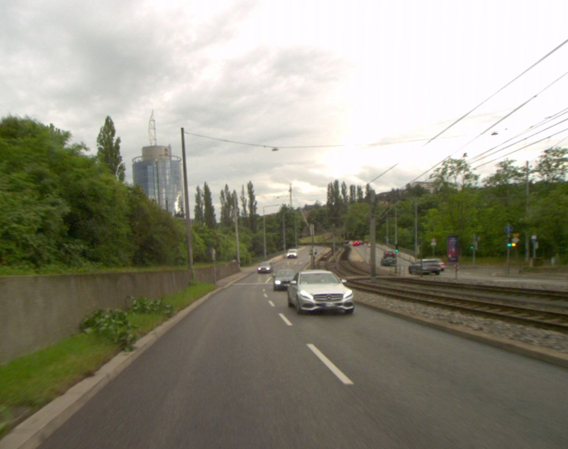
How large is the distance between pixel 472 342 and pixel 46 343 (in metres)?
8.14

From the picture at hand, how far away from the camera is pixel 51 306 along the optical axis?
7389 mm

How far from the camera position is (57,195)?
1117 cm

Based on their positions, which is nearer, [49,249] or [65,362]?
[65,362]

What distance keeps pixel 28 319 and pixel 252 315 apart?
9477mm

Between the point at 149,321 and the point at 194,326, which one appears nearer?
the point at 149,321

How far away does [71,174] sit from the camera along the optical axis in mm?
11009

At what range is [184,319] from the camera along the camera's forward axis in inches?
546

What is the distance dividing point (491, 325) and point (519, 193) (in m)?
52.2

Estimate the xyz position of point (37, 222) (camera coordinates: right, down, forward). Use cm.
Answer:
(-521, -5, 853)

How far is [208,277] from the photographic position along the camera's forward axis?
38.7m

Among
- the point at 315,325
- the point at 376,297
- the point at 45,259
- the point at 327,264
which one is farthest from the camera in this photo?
the point at 327,264

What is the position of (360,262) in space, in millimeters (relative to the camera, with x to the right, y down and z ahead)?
(11621, 6480, 71691)

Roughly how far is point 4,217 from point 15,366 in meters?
3.97

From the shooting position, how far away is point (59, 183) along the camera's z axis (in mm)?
10765

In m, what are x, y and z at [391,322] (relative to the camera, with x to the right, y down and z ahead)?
(3.04, 2.94, 13.11)

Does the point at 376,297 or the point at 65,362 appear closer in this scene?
the point at 65,362

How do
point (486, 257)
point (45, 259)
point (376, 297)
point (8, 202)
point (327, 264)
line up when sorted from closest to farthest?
point (8, 202) < point (45, 259) < point (376, 297) < point (486, 257) < point (327, 264)

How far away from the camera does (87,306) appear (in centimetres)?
925

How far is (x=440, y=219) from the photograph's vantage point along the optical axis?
72.2 meters

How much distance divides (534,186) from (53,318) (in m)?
65.1

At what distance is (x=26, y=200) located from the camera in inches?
359

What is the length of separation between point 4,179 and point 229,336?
23.2 ft
